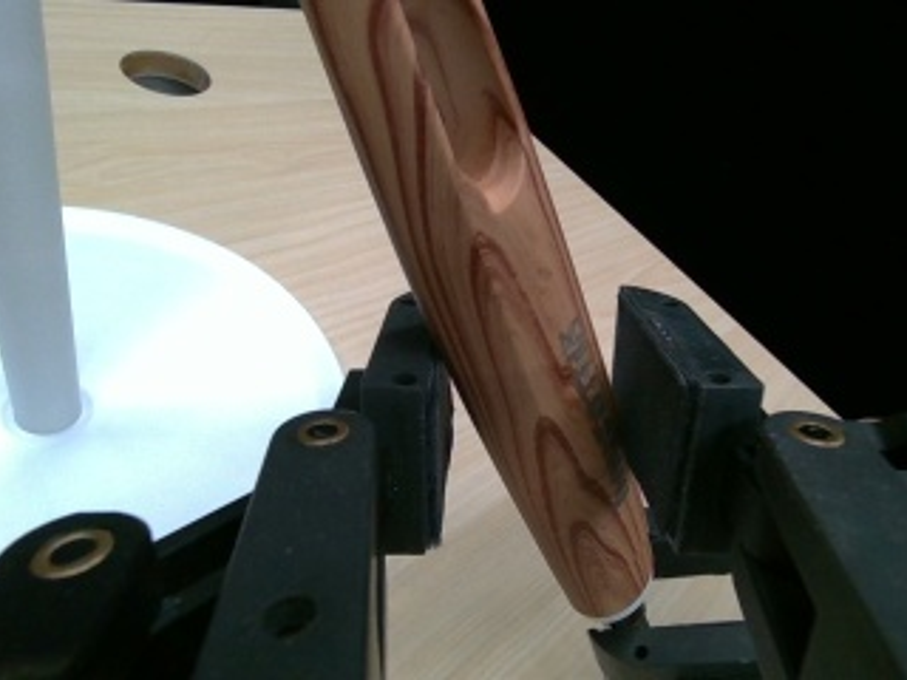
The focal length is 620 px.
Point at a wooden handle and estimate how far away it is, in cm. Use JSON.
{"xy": [412, 55], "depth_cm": 7.3}
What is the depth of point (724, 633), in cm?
12.7
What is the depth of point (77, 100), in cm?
33.0
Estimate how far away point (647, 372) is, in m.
0.092
